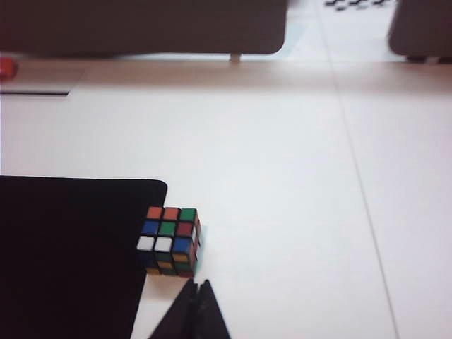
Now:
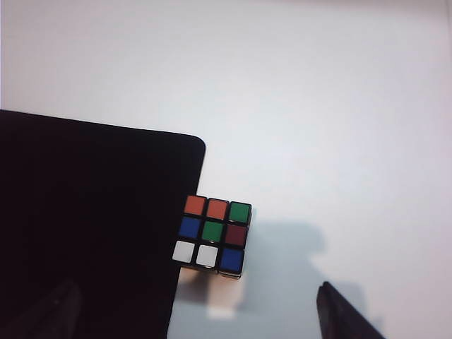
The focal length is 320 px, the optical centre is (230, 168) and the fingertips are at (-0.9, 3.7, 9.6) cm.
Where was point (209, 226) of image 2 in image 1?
[165, 224]
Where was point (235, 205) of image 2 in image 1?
[184, 210]
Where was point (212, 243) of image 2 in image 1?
[167, 235]
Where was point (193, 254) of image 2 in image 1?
[152, 244]
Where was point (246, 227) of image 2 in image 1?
[192, 224]
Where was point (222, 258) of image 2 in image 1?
[174, 244]
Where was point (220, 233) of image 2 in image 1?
[173, 228]
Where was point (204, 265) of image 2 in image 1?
[161, 251]
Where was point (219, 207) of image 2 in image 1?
[172, 212]
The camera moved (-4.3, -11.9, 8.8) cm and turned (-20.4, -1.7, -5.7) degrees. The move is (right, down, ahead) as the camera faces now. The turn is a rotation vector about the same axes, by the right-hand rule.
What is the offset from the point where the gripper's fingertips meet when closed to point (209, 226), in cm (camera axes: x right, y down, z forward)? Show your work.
Same point in image 1: (165, 224)
Lens distortion: small
Without the rotation = (165, 224) rotated by (20.4, 1.7, 5.7) degrees = (175, 103)
Shift in y = 103 − 226 = -123 px
Pixels from centre = 103 − 168 = -65 px
Depth = (focal length × move down − pixels from centre × move ahead) / shift = (320 × (-11.9) − (-65) × 8.8) / (-123) = (-3808 − (-572)) / (-123) = -3236 / (-123) = 26.3 cm
Right of the camera = (x − centre x) × depth / focal length = (209 − 230) × 26.3 / 320 = -1.7 cm
Down from the camera = (y − centre y) × depth / focal length = (226 − 168) × 26.3 / 320 = 4.8 cm
Offset = (right, down, depth) − fingertips = (-1.7, 4.8, 26.3) − (-0.9, 3.7, 9.6) = (-0.8, 1.1, 16.7) cm
Between the fingers? no
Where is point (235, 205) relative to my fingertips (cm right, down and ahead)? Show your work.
Same point in image 1: (184, 210)
Lens distortion: small
Without the rotation = (184, 210) rotated by (20.4, 1.7, 5.7) degrees = (195, 90)
Shift in y = 90 − 205 = -115 px
Pixels from centre = 90 − 168 = -78 px
Depth = (focal length × move down − pixels from centre × move ahead) / shift = (320 × (-11.9) − (-78) × 8.8) / (-115) = (-3808 − (-686.4)) / (-115) = -3121.6 / (-115) = 27.1 cm
Right of the camera = (x − centre x) × depth / focal length = (235 − 230) × 27.1 / 320 = 0.4 cm
Down from the camera = (y − centre y) × depth / focal length = (205 − 168) × 27.1 / 320 = 3.1 cm
Offset = (right, down, depth) − fingertips = (0.4, 3.1, 27.1) − (-0.9, 3.7, 9.6) = (1.3, -0.6, 17.5) cm
Between the fingers? no
